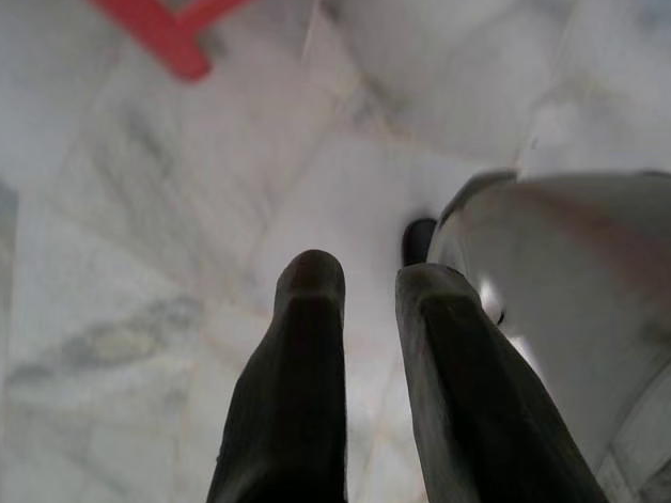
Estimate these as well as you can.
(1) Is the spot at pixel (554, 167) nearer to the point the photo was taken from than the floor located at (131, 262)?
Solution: Yes
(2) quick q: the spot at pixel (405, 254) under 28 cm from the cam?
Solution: No
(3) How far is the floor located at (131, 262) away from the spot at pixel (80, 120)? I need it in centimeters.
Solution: Approx. 22.8 cm
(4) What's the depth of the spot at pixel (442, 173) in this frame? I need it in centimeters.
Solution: Approx. 59.0 cm
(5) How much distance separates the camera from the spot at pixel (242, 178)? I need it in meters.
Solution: Approx. 0.631 m
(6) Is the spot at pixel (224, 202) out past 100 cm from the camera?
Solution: No
